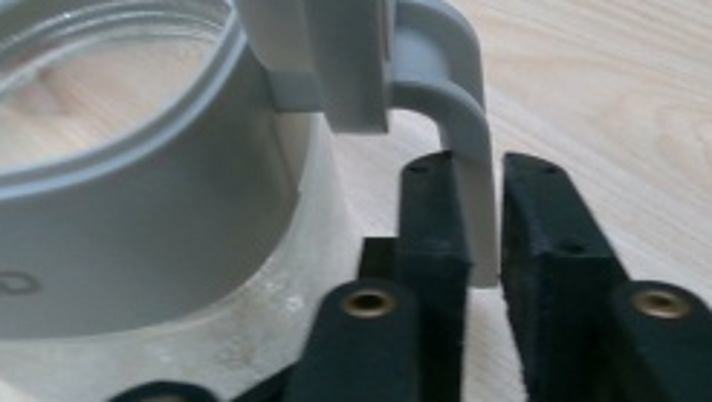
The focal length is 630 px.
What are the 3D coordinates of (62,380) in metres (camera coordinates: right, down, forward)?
(-0.071, 0.044, 0.165)

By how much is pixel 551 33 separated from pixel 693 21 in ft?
0.177

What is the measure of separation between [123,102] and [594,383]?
200mm

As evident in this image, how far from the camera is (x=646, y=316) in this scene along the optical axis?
66 mm

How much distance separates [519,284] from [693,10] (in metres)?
0.192

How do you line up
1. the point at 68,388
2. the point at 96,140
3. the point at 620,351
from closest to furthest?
the point at 620,351, the point at 68,388, the point at 96,140

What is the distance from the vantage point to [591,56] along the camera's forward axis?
0.216 meters

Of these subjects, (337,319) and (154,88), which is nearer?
(337,319)

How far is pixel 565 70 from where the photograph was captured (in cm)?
21.3

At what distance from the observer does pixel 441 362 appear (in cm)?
7.8

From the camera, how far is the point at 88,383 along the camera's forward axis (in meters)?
0.160

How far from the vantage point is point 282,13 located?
0.249 ft

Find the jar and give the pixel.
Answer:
[30,209]

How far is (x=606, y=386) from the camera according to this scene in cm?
7.2

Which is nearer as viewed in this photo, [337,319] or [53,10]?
[337,319]

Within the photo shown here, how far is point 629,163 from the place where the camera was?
18.7 cm

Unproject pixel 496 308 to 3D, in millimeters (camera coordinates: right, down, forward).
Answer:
(38, 28, 167)

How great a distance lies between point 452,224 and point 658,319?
0.028 m
